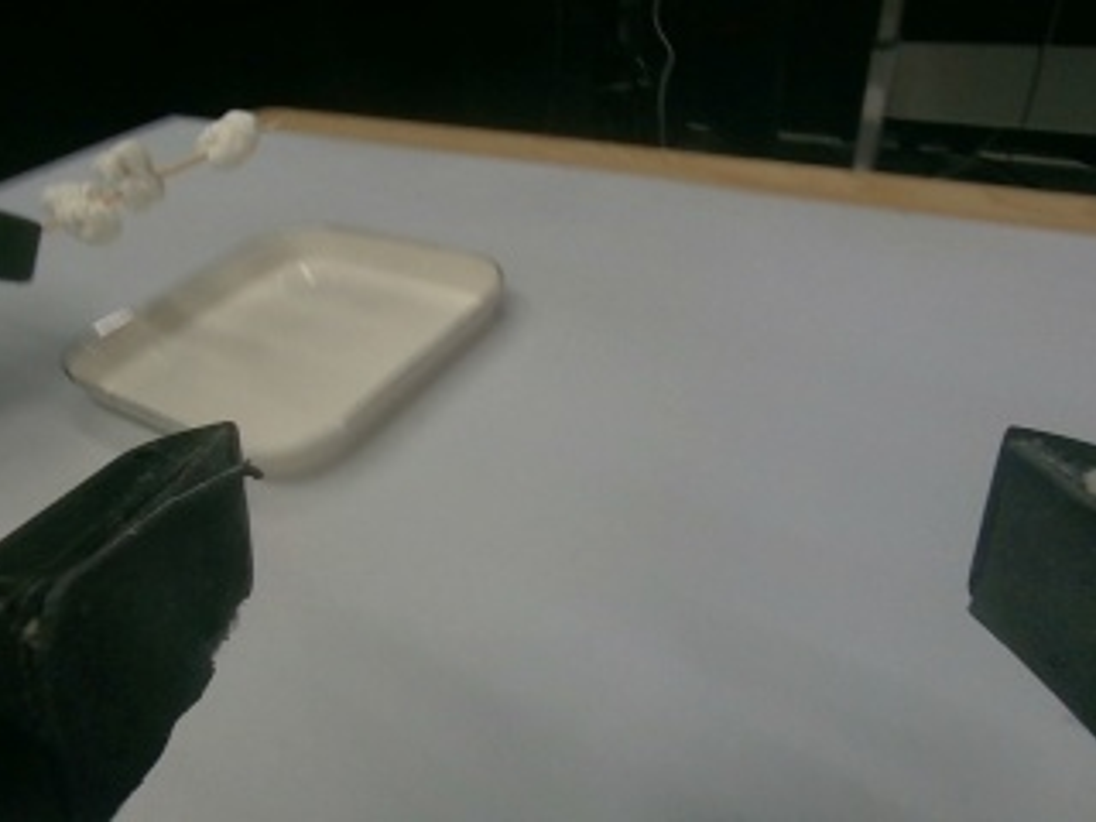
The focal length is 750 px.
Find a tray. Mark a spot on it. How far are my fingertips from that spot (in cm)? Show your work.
Where the fingertips would meet: at (592, 454), depth ≈ 11.2 cm
Tray: at (285, 347), depth ≈ 33.4 cm
Forward = object depth - fingertip depth = 33.4 - 11.2 = 22.2 cm
Right of the fingertips ≈ -12.0 cm
Down from the fingertips ≈ -3.5 cm
Total distance = sqrt(forward^2 + right^2 + down^2) = sqrt(22.2^2 + (-12.0)^2 + (-3.5)^2) = 25.5 cm
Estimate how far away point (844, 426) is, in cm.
25.9
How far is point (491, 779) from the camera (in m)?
0.176
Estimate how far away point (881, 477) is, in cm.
23.8
